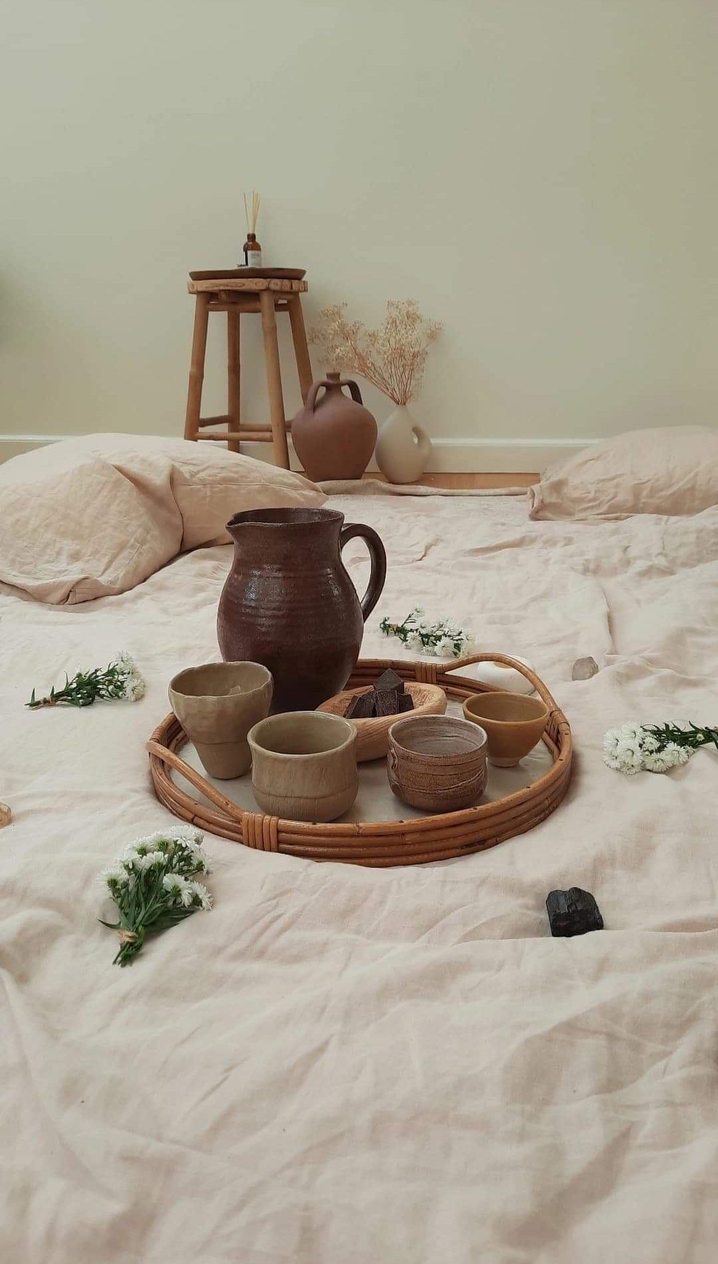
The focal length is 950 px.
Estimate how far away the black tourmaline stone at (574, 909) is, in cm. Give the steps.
Endpoints: (547, 917), (598, 907)
Real span ≈ 4.1 cm
Apparent span = √((598 − 547)² + (917 − 907)²) = 52 px
Distance = focal length × real span ÷ apparent span = 950 × 4.1 ÷ 52 = 74.9 cm
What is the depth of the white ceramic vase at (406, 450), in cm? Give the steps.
Endpoints: (403, 407), (403, 484)
Real span ≈ 27.2 cm
Apparent span = 484 − 407 = 77 px
Distance = focal length × real span ÷ apparent span = 950 × 27.2 ÷ 77 = 335.6 cm
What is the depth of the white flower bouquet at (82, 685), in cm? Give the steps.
Endpoints: (28, 708), (136, 666)
Real span ≈ 13.9 cm
Apparent span = √((136 − 28)² + (708 − 666)²) = 116 px
Distance = focal length × real span ÷ apparent span = 950 × 13.9 ÷ 116 = 113.8 cm
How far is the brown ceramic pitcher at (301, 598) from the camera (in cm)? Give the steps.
Endpoints: (301, 508), (301, 711)
Real span ≈ 20.7 cm
Apparent span = 711 − 508 = 203 px
Distance = focal length × real span ÷ apparent span = 950 × 20.7 ÷ 203 = 96.9 cm
